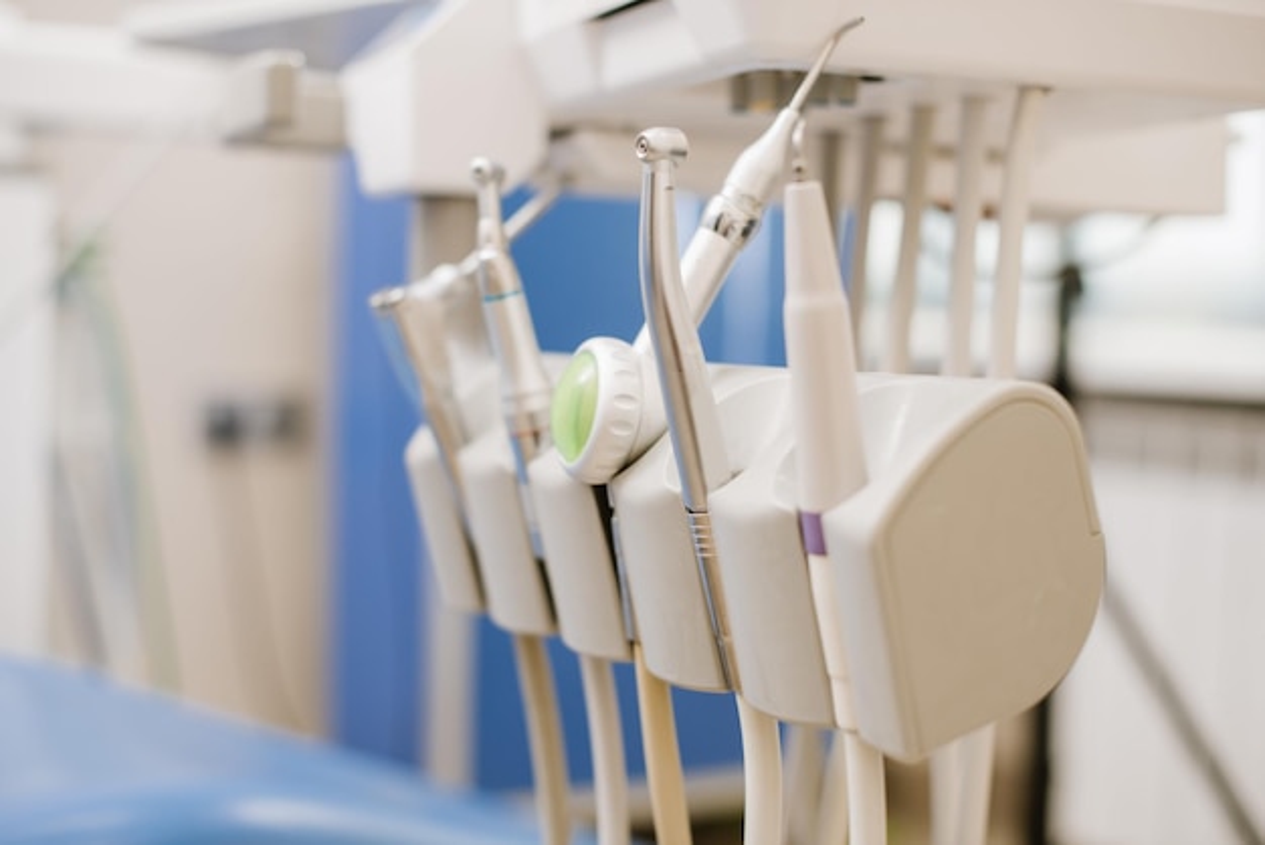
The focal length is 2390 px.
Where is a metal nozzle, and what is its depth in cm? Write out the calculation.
Location: (821, 65)
Edges: (789, 110), (853, 19)
Span in the image = sqrt((853 - 789)^2 + (110 - 19)^2) = 111 px
Real span: about 3.2 cm
Distance = focal length * real span / span in the image = 2390 * 3.2 / 111 = 68.9 cm
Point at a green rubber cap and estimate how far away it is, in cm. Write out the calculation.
Location: (574, 405)
Edges: (566, 459), (585, 352)
Span in the image = sqrt((585 - 566)^2 + (459 - 352)^2) = 109 px
Real span: about 3.2 cm
Distance = focal length * real span / span in the image = 2390 * 3.2 / 109 = 70.2 cm
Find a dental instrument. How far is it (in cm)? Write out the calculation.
Location: (704, 273)
Edges: (570, 472), (853, 19)
Span in the image = sqrt((853 - 570)^2 + (472 - 19)^2) = 534 px
Real span: about 15.7 cm
Distance = focal length * real span / span in the image = 2390 * 15.7 / 534 = 70.3 cm
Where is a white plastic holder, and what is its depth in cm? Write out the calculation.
Location: (962, 558)
Edges: (934, 748), (987, 381)
Span in the image = sqrt((987 - 934)^2 + (748 - 381)^2) = 371 px
Real span: about 9.9 cm
Distance = focal length * real span / span in the image = 2390 * 9.9 / 371 = 63.8 cm
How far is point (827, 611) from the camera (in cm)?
64.4
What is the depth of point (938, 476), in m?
0.62
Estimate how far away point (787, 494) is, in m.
0.65
